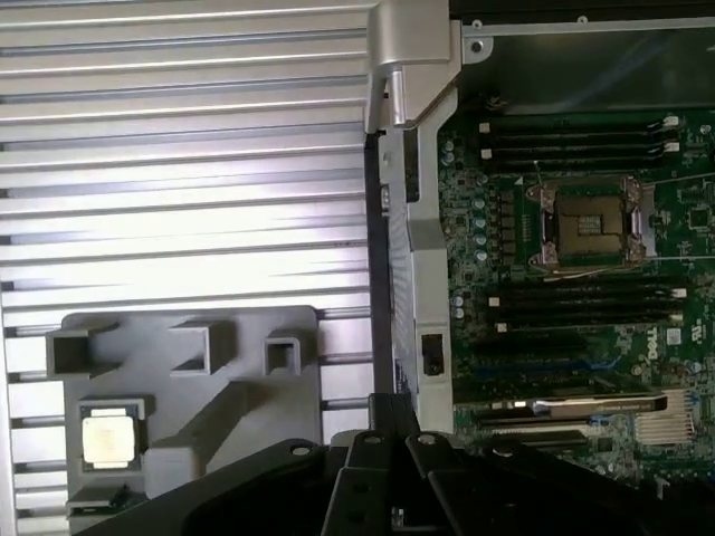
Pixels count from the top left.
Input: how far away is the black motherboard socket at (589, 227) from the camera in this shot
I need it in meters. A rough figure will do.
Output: 0.35
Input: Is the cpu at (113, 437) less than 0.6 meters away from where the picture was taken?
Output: Yes.
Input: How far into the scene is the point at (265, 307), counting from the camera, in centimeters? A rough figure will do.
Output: 37
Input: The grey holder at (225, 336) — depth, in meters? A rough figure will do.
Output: 0.37
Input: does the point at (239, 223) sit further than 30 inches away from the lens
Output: No.
